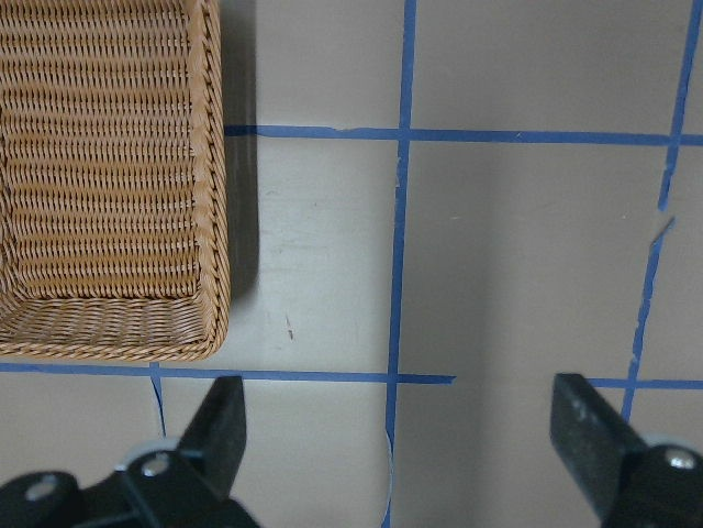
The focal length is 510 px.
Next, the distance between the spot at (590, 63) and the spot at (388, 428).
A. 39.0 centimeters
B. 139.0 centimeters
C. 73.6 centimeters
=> A.
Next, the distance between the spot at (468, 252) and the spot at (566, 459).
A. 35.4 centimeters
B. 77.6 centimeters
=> A.
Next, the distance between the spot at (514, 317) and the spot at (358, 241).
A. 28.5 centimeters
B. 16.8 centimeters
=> B.
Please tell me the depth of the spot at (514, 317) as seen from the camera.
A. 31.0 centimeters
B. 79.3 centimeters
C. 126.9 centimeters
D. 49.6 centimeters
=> D.
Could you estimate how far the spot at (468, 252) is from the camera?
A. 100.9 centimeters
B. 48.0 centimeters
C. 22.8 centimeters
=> B.
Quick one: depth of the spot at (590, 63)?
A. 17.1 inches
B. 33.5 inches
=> A.
